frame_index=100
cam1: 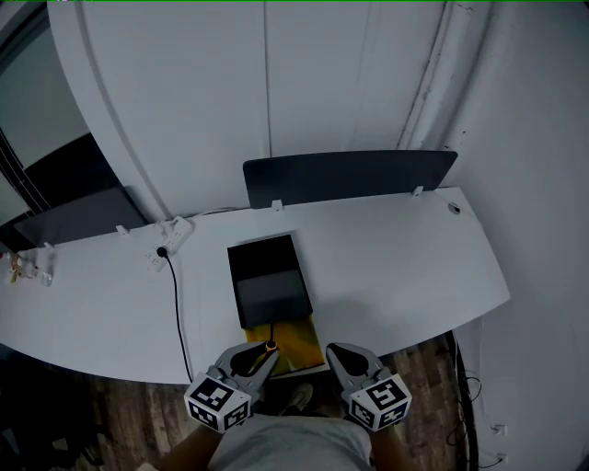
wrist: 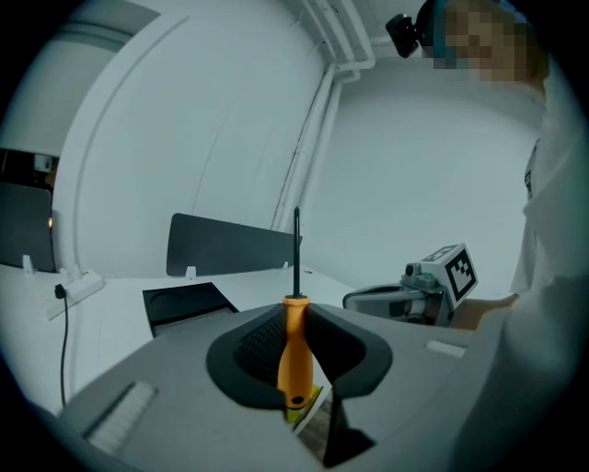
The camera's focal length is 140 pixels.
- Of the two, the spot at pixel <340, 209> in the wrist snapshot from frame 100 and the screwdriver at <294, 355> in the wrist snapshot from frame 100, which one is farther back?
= spot at pixel <340, 209> in the wrist snapshot from frame 100
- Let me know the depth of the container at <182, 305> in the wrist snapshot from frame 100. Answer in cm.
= 24.9
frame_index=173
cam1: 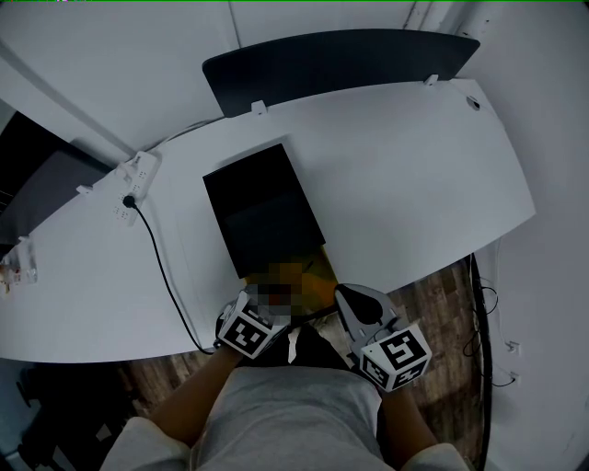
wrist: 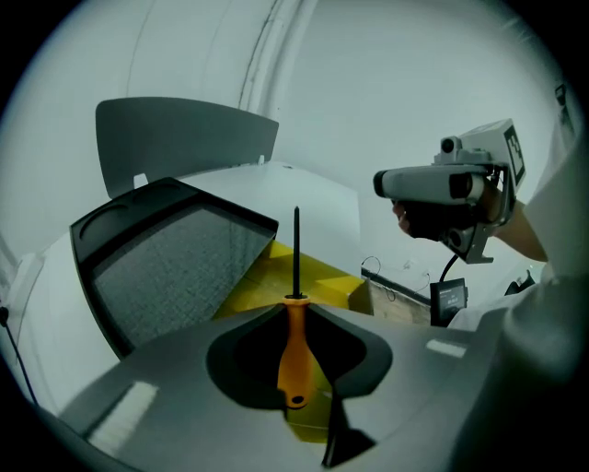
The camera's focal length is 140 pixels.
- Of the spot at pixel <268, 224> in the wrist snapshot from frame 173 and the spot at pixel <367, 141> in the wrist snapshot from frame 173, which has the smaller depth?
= spot at pixel <268, 224> in the wrist snapshot from frame 173
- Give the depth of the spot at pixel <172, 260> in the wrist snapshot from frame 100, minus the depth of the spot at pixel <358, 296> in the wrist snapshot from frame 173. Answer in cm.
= 21.5
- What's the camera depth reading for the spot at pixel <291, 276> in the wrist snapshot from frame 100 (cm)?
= 84.0
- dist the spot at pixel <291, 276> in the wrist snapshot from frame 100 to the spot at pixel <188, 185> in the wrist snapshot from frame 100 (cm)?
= 72.6
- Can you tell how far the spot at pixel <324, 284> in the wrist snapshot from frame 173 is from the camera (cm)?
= 21.1
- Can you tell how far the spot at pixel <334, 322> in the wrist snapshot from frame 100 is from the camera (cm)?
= 7.0
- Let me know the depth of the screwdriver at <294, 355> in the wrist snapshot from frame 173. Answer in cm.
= 9.2
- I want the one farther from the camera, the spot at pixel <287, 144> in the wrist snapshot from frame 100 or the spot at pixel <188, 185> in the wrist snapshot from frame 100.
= spot at pixel <287, 144> in the wrist snapshot from frame 100
